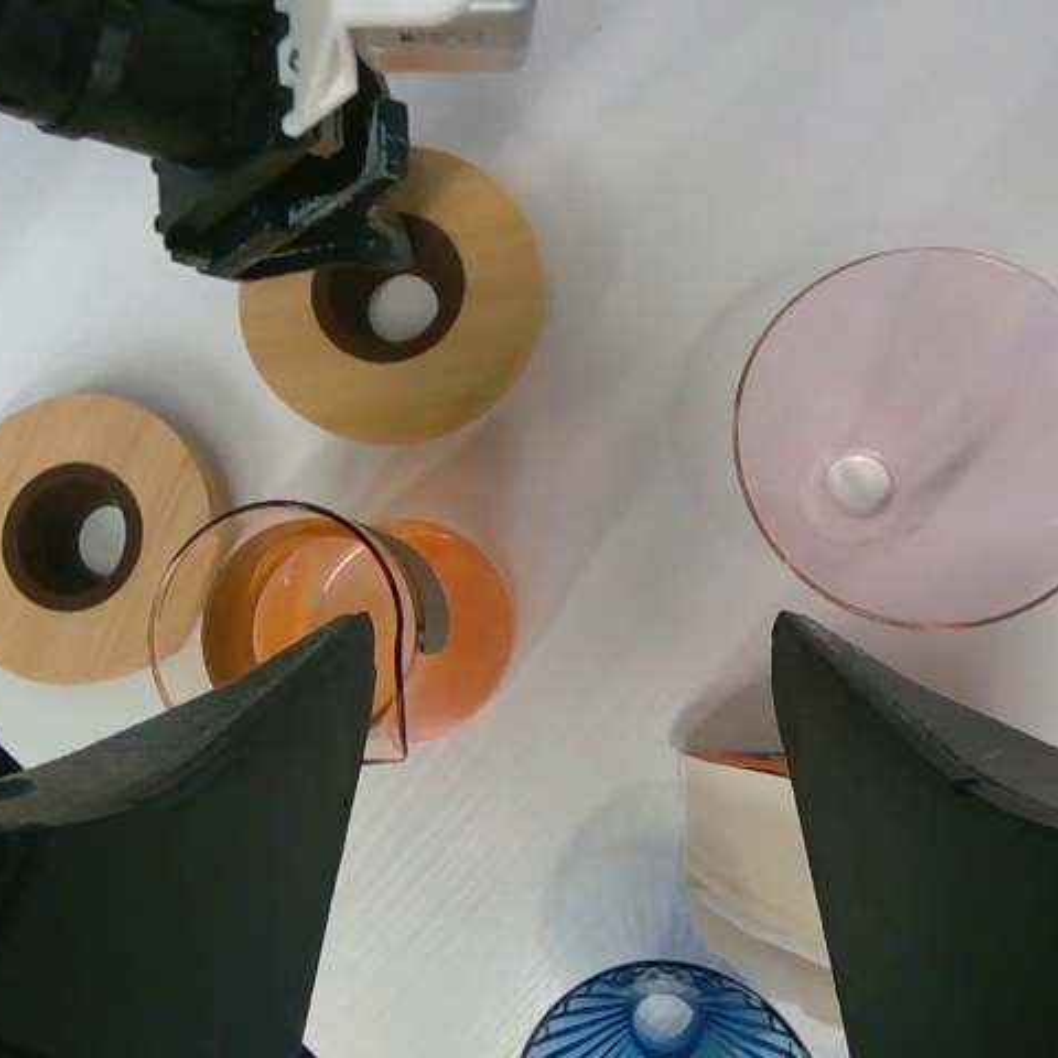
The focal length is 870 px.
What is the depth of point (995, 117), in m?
0.360
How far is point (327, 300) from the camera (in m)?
0.343
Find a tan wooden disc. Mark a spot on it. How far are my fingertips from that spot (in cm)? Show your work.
Where the fingertips would meet: pixel (569, 632), depth ≈ 14.9 cm
Tan wooden disc: pixel (78, 452), depth ≈ 35.4 cm
Ahead = object depth - fingertip depth = 35.4 - 14.9 = 20.5 cm
Right of the fingertips ≈ -20.5 cm
Down from the fingertips ≈ -5.1 cm
Total distance = √(ahead² + right² + down²) = √(20.5² + (-20.5)² + (-5.1)²) = 29.4 cm
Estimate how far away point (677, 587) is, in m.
0.349
